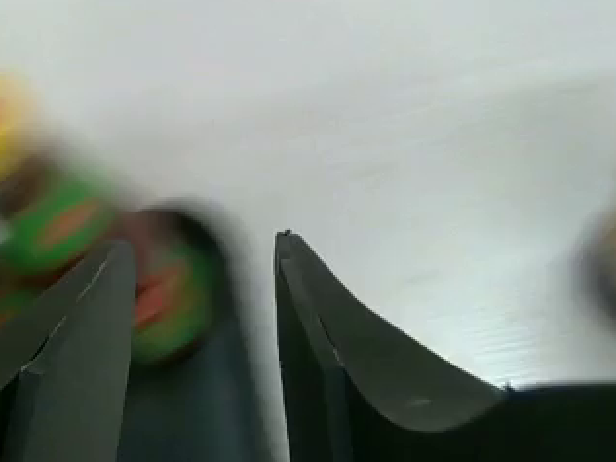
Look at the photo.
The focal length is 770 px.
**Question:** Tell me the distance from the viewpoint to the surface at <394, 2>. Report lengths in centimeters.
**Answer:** 42.1 centimeters

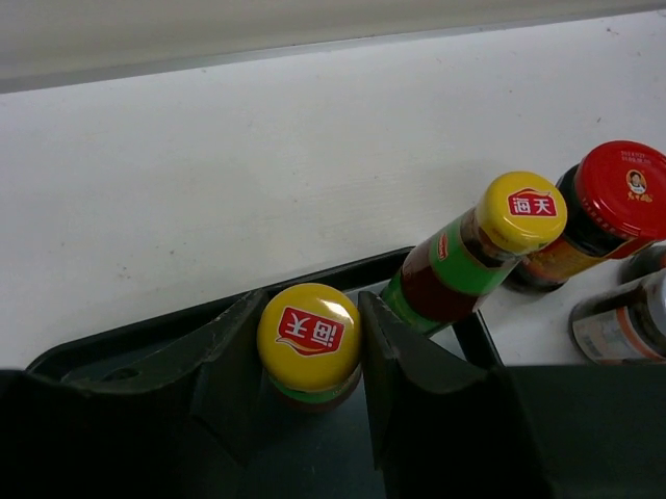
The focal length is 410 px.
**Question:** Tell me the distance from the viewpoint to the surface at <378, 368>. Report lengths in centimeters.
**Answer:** 8.8 centimeters

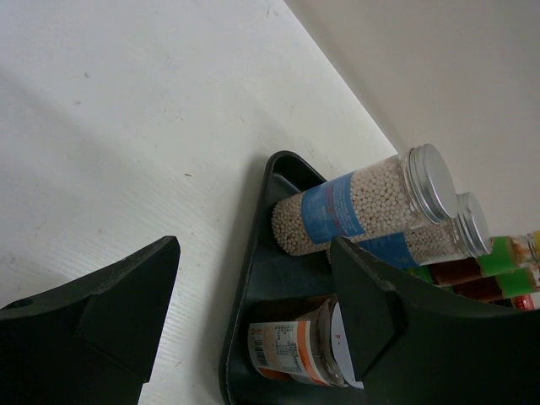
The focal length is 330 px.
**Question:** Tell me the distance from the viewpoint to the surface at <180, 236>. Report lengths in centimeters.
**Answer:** 24.3 centimeters

